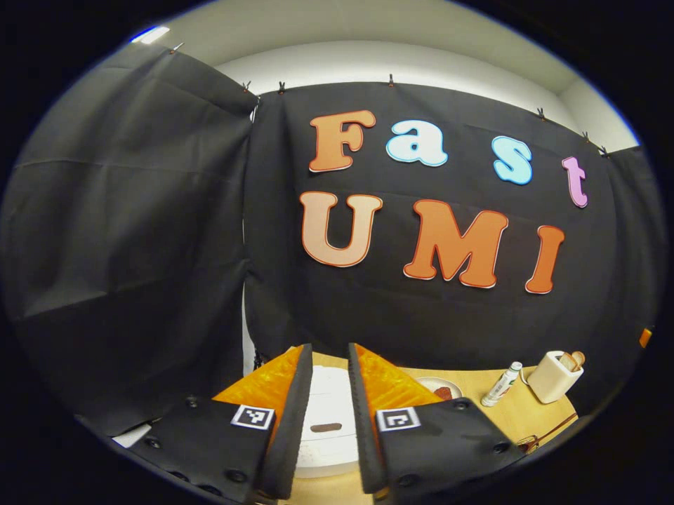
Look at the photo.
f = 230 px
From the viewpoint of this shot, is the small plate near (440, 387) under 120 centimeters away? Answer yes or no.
Yes
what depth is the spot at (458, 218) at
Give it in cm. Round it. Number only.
68
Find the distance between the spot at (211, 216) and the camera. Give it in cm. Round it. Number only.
74
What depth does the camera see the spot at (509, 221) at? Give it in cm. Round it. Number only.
63
